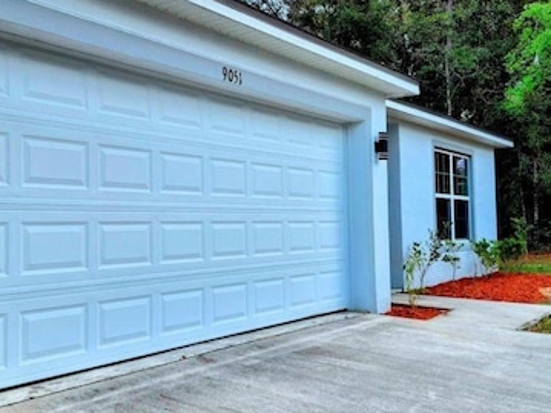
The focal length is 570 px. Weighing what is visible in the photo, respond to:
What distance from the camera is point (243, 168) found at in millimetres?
5664

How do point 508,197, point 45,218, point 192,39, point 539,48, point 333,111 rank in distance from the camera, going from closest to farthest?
point 45,218 < point 192,39 < point 333,111 < point 539,48 < point 508,197

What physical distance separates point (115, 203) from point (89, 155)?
43cm

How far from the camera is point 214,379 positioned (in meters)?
4.20

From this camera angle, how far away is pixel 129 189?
463cm

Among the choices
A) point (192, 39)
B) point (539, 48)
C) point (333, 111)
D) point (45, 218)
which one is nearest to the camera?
point (45, 218)

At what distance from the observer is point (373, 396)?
3831 millimetres

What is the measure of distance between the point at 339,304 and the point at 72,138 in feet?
13.1

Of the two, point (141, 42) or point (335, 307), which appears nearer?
point (141, 42)

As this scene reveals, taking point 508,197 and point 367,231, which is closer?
point 367,231

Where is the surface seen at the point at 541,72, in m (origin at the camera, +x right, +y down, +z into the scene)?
(6.42, -3.23, 13.49)

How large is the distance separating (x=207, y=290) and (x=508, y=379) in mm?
2638

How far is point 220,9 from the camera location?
15.3 feet

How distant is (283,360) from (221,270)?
43.2 inches

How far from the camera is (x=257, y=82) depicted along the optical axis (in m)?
5.51

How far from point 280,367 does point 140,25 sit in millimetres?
2903

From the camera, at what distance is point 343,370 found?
4469 millimetres

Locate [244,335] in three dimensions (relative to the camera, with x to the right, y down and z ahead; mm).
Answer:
(-296, 1254, 5617)

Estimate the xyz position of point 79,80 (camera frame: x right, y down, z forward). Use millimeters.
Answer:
(-1467, -943, 4286)

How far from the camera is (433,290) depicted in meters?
9.03

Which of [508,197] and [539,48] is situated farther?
[508,197]

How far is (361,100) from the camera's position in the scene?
6.98m

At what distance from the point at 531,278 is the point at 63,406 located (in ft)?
30.2
